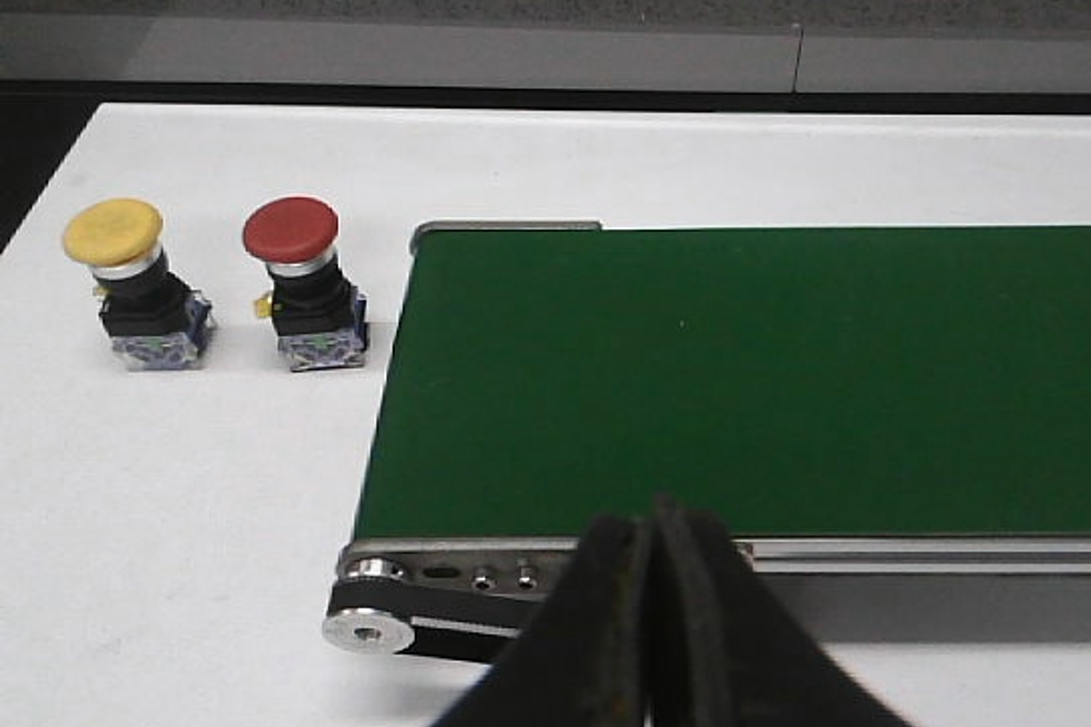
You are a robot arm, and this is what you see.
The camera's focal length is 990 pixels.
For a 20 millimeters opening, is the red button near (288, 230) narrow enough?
no
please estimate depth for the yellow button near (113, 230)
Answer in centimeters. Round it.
about 41 centimeters
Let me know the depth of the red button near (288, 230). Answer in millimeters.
about 407 millimeters
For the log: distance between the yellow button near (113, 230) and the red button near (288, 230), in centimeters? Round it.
about 7 centimeters
